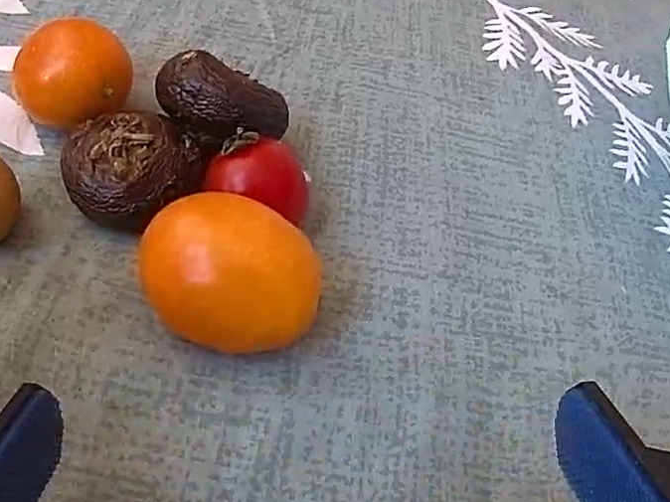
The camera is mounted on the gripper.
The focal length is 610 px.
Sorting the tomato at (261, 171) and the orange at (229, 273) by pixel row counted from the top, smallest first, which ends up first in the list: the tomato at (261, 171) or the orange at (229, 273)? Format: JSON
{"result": "the tomato"}

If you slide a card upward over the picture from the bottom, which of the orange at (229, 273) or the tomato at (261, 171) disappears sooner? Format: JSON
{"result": "the orange"}

